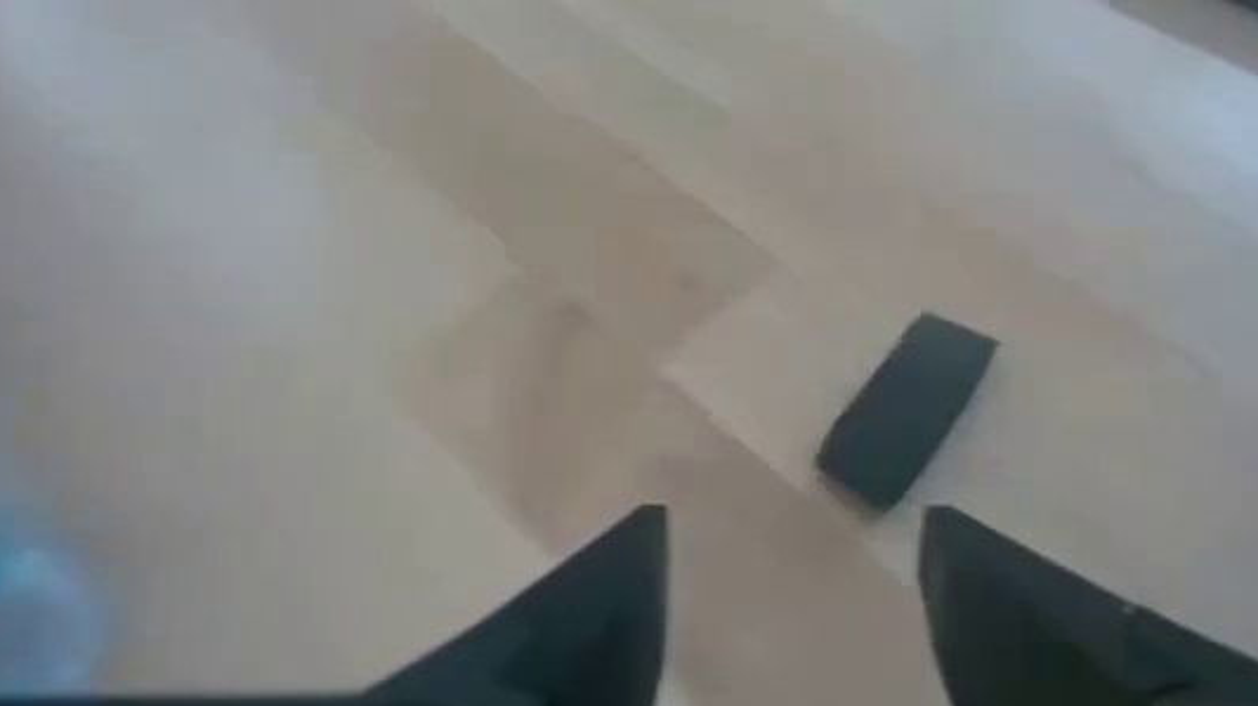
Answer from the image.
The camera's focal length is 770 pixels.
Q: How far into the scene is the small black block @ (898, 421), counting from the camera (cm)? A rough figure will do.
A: The small black block @ (898, 421) has a depth from the camera of 16 cm.
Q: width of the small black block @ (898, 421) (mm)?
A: To fit around the small black block @ (898, 421), the fingers should spread 20 mm.
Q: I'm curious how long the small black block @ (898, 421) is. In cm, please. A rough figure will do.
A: In real life, the small black block @ (898, 421) is about 5 cm long.
